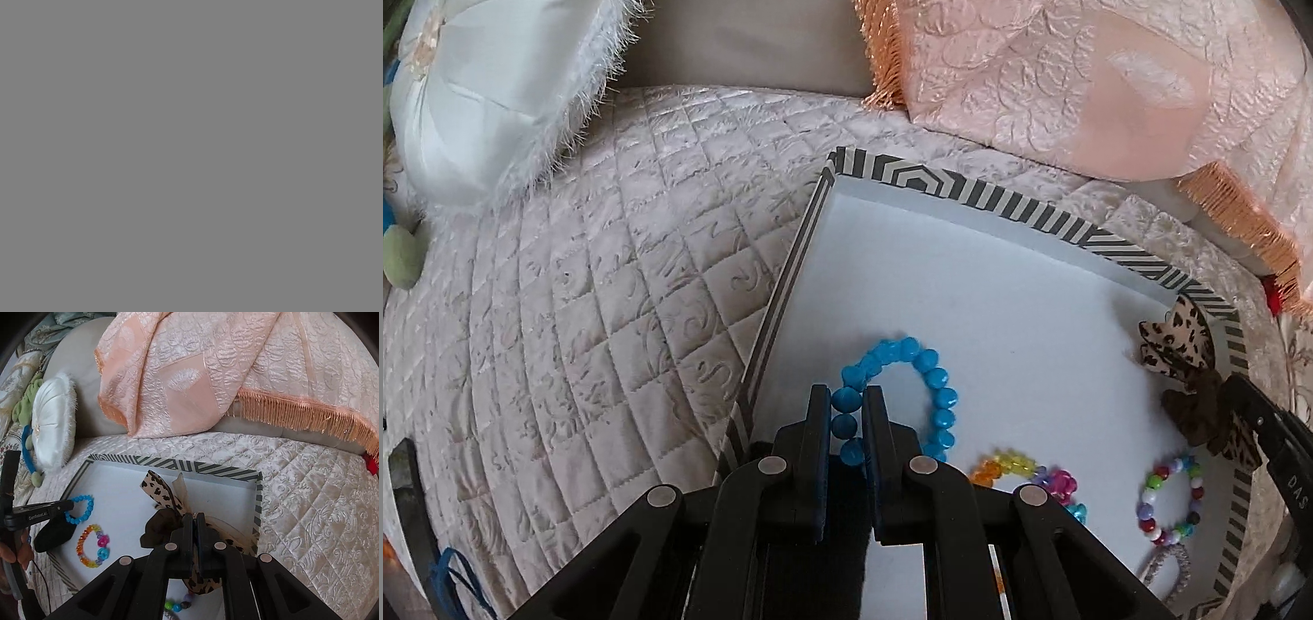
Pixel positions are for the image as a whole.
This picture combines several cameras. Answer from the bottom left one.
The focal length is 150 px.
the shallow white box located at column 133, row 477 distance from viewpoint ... 232 mm
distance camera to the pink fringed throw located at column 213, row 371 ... 164 mm
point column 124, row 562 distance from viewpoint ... 62 mm
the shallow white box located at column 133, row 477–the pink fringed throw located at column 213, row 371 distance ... 210 mm
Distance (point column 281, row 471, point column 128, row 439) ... 348 mm
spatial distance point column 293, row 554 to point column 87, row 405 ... 605 mm
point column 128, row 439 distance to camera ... 344 mm
